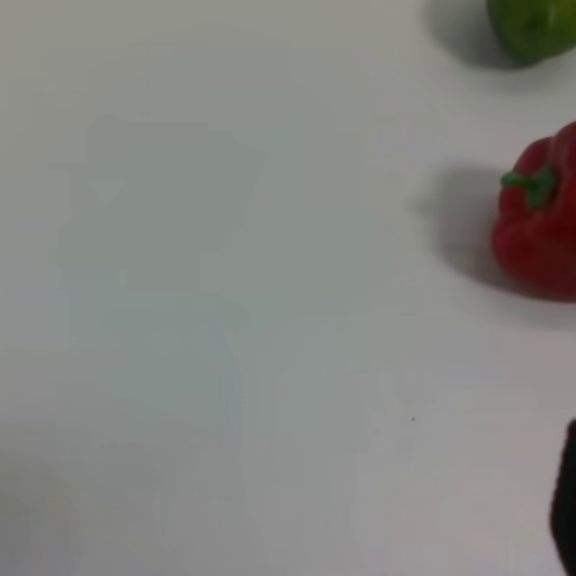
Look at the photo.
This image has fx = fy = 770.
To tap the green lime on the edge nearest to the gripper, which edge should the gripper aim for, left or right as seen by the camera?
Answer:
left
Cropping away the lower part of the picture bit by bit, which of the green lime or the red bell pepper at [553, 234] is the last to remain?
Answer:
the green lime
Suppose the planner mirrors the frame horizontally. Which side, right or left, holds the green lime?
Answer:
left
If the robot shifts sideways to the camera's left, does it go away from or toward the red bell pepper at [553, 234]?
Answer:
away from
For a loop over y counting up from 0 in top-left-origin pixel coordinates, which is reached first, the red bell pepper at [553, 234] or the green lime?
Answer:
the green lime
